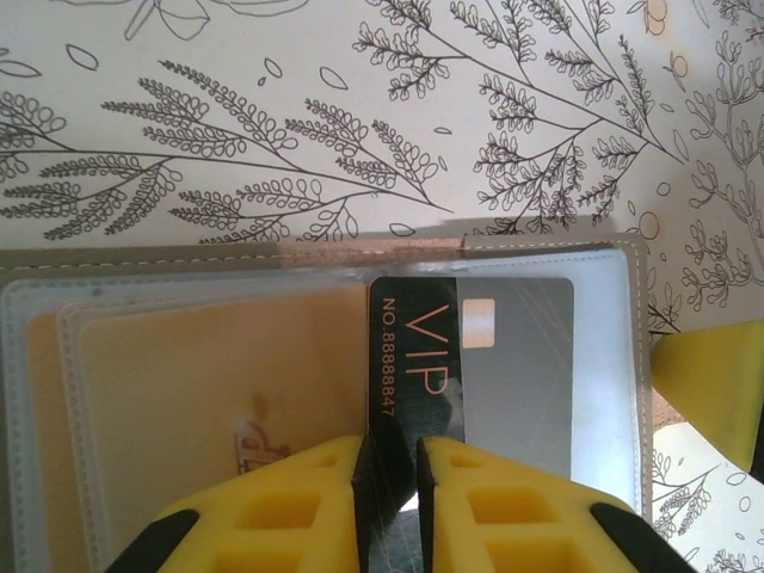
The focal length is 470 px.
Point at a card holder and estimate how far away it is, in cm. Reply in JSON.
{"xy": [88, 291], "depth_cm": 8.2}
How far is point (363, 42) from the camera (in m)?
0.106
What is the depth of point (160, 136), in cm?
8.9
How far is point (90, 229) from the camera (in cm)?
8.5
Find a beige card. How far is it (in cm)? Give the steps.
Position in the image: (173, 381)
Edge pixels: (95, 440), (365, 405)
Span in the image = sqrt((365 - 95)^2 + (440 - 405)^2) = 272 px
True span: about 5.0 cm
Depth = focal length * true span / span in the image = 470 * 5.0 / 272 = 8.6 cm
